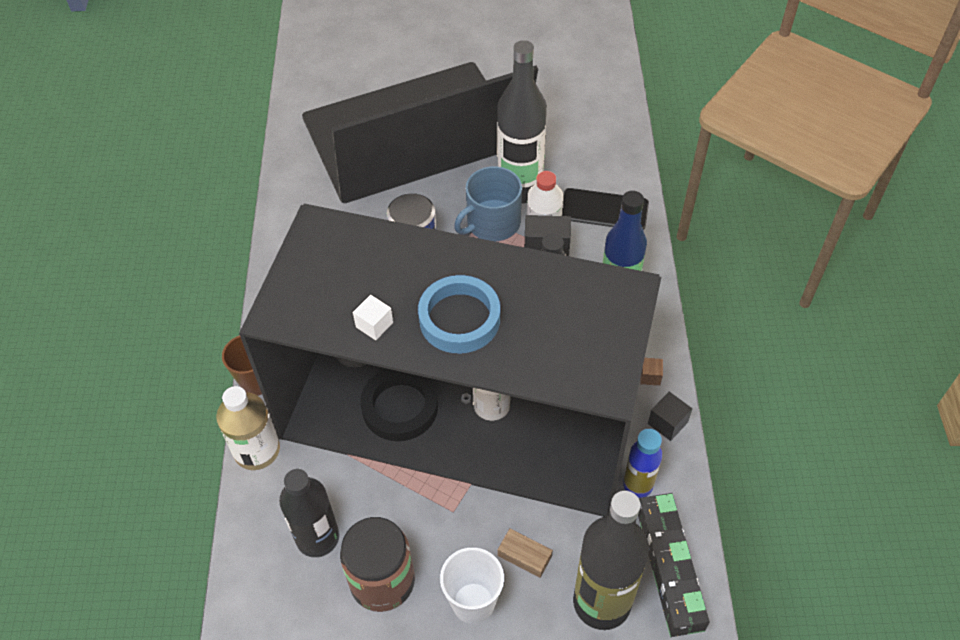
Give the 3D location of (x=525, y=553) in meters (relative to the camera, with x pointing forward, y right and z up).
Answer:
(1.341, 0.060, -0.306)

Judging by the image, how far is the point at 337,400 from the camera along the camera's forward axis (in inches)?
59.00

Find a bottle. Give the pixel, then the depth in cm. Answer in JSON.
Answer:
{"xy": [522, 121], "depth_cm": 156.0}

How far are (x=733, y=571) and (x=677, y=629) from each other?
43.39 inches

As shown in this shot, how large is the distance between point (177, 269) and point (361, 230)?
1641mm

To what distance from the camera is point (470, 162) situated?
176.5 centimetres

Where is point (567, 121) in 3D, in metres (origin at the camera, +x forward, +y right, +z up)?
(1.823, 0.156, 0.353)

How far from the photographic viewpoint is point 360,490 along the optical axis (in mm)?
1423

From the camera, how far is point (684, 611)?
4.198ft

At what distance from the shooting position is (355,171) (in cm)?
164.4

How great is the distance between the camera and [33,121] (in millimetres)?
3163

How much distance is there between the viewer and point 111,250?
286.8 cm

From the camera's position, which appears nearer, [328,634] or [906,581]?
[328,634]

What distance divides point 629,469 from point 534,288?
286 mm

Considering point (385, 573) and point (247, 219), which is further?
point (247, 219)

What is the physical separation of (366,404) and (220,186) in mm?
1722

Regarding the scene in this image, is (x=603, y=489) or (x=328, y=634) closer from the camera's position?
(x=328, y=634)

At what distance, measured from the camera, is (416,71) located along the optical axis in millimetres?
1903
